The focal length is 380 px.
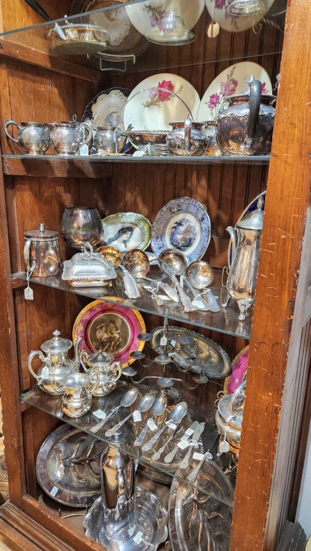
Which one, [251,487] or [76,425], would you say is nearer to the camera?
[251,487]

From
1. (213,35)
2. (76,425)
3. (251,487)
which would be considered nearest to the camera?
(251,487)

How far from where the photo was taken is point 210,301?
102cm

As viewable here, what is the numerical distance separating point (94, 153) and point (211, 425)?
0.94 metres

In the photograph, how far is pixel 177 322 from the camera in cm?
138

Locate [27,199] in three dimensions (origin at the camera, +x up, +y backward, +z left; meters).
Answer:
(0.25, -1.23, 0.42)

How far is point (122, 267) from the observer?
1256mm

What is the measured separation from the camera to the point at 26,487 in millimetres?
1360

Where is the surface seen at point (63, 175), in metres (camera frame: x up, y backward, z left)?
(0.34, -1.29, 0.32)

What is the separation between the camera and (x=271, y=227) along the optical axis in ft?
2.20

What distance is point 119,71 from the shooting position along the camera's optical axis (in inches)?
51.3

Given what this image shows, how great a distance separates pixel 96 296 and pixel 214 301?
0.34 metres

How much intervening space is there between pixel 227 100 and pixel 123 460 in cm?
111

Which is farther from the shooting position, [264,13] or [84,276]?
[84,276]

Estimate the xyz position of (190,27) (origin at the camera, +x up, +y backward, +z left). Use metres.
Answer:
(0.68, -1.03, -0.10)

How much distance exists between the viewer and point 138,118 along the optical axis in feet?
4.04

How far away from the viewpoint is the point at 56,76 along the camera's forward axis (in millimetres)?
1250

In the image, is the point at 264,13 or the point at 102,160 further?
the point at 102,160

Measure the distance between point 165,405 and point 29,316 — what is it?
0.55 meters

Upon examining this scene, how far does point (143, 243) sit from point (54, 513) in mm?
976

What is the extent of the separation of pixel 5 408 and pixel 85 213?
0.74 meters

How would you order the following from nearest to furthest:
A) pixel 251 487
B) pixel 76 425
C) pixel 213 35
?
pixel 251 487
pixel 213 35
pixel 76 425

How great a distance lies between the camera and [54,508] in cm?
138
